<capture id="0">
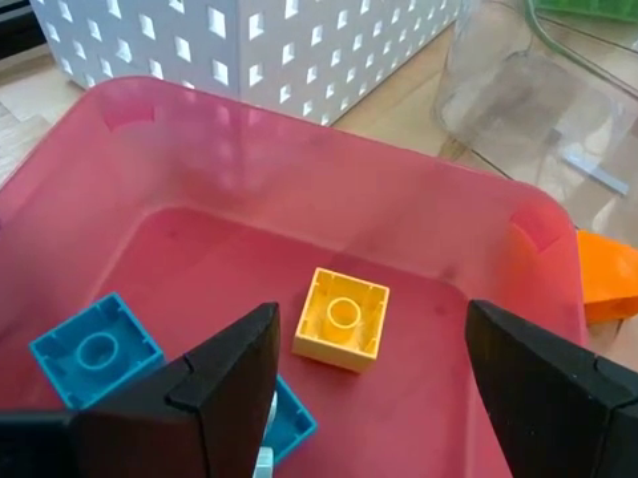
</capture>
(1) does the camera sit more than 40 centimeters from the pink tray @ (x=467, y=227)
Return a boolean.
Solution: false
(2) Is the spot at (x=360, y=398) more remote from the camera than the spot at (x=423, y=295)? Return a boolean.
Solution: false
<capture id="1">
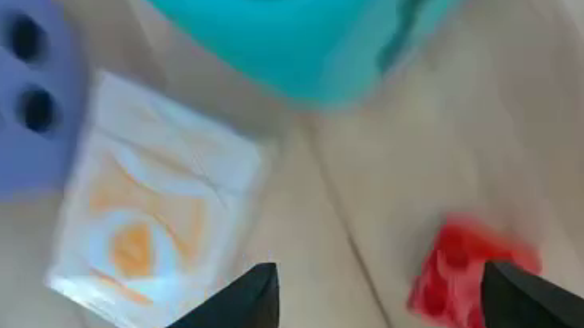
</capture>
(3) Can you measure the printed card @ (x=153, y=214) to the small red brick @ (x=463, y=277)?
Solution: 11.0 centimeters
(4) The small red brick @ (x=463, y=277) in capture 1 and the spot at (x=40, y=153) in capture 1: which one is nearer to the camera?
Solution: the small red brick @ (x=463, y=277) in capture 1
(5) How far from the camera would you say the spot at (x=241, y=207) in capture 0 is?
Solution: 21.2 centimeters
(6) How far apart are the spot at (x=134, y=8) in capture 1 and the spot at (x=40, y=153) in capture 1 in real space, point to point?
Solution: 6.4 centimeters
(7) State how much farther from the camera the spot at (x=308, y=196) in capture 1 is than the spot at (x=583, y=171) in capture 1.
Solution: 3.4 centimeters
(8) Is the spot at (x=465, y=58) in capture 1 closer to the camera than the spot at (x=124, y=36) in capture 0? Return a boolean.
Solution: true
